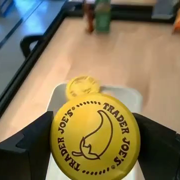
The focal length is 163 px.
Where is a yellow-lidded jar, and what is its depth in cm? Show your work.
Pixel: (95, 133)
Opposite edges: (50, 136), (139, 136)
Apparent span = 139 − 50 = 89 px
Real span ≈ 4.4 cm
Distance from the camera = focal length × real span ÷ apparent span = 163 × 4.4 ÷ 89 = 8.1 cm
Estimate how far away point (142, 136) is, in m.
0.083
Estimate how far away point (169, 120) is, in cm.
29.7
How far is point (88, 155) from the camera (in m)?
0.078
